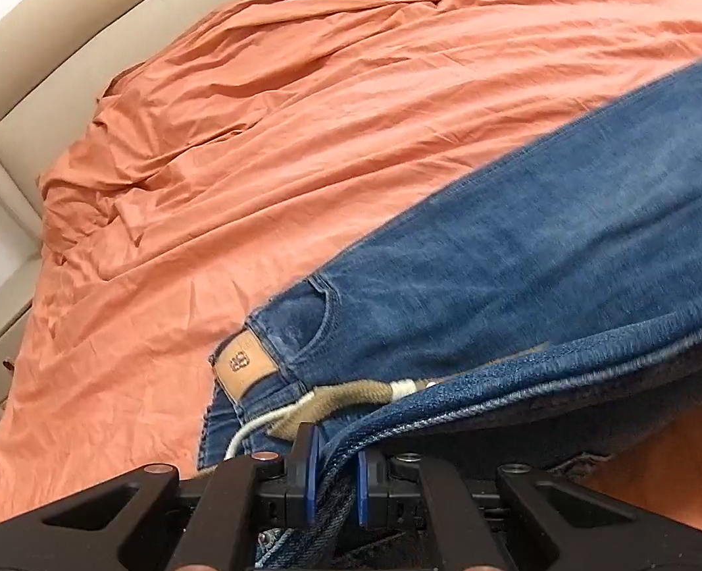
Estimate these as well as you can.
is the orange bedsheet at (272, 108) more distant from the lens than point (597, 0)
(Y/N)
Y
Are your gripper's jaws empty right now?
No, some denim is between my gripper's jaws.
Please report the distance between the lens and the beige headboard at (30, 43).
103.1 centimetres
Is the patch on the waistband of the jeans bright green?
No, the patch on the waistband is tan.
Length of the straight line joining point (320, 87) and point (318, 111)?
12.1 centimetres
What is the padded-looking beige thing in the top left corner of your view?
A headboard
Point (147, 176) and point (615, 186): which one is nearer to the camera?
point (615, 186)
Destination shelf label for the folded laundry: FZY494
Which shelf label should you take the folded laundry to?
Shelf label FZY494
